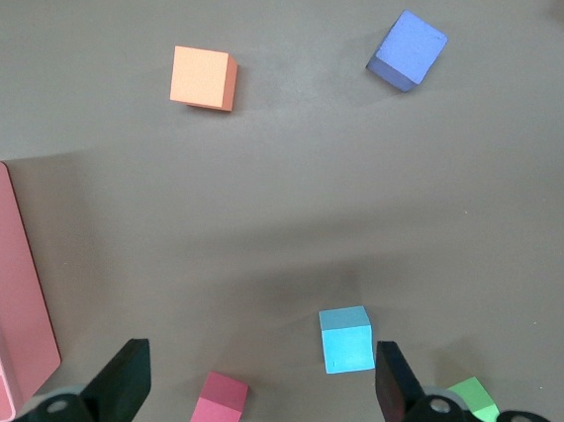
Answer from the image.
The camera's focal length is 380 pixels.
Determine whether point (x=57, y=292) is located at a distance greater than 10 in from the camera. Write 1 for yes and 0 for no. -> 1
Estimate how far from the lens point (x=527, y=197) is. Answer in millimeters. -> 492
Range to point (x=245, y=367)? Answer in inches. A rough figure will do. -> 22
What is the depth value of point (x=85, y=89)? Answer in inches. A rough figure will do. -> 20
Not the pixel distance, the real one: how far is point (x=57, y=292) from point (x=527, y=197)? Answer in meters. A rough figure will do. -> 0.65
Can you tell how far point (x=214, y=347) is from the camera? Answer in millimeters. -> 549
